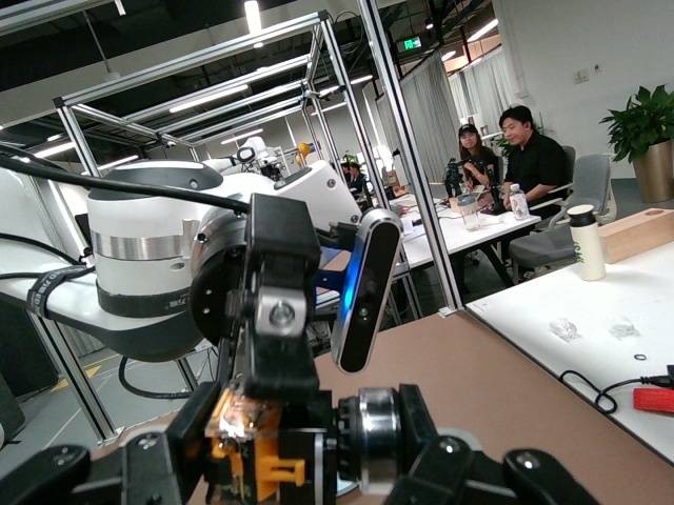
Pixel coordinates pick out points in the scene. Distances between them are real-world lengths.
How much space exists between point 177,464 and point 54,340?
1.354 meters

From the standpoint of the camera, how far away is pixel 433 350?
1120mm

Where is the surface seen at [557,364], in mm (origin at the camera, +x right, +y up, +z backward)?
(481, -244, -893)

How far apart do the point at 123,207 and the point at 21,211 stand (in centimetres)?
20.3

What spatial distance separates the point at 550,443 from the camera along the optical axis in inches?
27.56

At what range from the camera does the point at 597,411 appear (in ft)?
2.399

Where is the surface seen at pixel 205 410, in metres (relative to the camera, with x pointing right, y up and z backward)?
(-0.045, -0.053, -0.138)

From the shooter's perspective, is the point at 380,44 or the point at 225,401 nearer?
the point at 225,401

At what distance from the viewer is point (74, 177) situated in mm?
217

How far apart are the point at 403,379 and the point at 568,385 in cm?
37.3

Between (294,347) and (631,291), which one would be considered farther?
(631,291)

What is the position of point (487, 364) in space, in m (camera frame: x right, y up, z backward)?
(0.356, -0.267, -0.982)

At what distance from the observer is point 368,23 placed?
1119 millimetres

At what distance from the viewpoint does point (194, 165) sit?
284 millimetres

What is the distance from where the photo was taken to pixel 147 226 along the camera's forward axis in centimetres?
26.7

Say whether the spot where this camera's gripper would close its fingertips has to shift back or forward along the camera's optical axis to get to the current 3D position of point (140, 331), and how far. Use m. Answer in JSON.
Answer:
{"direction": "forward", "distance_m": 0.131}

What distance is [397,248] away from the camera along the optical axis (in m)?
0.209

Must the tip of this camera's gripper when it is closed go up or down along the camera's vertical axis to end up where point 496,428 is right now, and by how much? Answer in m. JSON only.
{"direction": "down", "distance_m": 0.274}

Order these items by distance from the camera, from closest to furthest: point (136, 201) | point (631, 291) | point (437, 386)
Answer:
point (136, 201) → point (437, 386) → point (631, 291)

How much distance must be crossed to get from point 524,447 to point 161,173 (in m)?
0.739

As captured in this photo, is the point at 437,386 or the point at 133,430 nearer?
the point at 437,386

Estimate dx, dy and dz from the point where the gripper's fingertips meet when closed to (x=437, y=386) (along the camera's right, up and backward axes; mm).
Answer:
(242, -254, -797)

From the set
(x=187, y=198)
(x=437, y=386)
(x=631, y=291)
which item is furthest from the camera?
(x=631, y=291)

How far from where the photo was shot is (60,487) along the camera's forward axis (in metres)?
0.096

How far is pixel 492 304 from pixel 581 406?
1.742 ft

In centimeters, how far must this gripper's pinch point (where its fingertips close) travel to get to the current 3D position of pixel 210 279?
8.8

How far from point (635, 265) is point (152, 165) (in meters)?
1.381
